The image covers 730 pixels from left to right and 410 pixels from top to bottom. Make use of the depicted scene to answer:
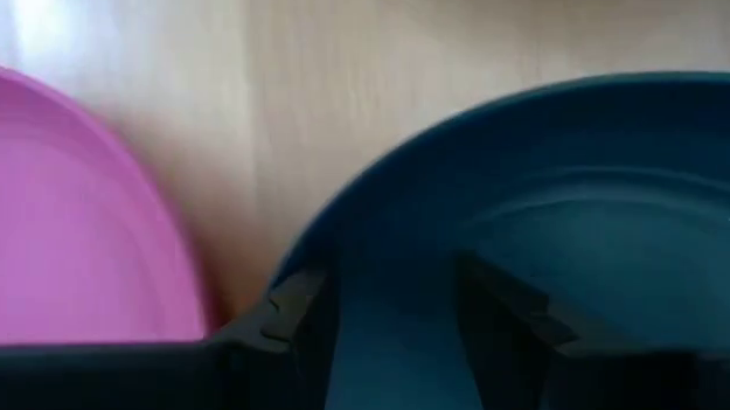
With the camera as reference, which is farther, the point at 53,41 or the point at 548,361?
the point at 53,41

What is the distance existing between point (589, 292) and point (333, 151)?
0.086 m

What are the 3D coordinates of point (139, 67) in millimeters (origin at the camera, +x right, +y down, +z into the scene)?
(-83, -51, 138)

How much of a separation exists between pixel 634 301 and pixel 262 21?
0.143 m

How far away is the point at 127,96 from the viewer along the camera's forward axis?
0.457ft

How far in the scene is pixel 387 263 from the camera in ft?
0.355

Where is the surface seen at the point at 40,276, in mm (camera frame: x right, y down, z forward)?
(-125, 27, 143)

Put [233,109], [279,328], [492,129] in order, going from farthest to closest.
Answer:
[233,109], [492,129], [279,328]

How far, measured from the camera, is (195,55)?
0.441 feet

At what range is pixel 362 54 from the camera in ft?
0.405

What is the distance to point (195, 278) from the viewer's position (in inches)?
4.70

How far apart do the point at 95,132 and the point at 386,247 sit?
9.7 centimetres

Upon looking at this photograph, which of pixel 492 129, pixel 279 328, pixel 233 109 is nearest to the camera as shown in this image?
pixel 279 328

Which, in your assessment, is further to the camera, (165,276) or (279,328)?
(165,276)

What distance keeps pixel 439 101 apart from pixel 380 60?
24 millimetres

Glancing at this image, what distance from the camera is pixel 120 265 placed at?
0.448 ft

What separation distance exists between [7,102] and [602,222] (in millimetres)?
189

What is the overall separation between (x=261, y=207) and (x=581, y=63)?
0.109 metres

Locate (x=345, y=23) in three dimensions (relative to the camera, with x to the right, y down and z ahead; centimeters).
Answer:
(-0.7, -5.9, 12.5)

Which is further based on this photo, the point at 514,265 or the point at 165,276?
the point at 165,276

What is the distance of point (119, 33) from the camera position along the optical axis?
0.459ft

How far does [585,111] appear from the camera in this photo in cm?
9.4

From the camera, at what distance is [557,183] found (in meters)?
0.102
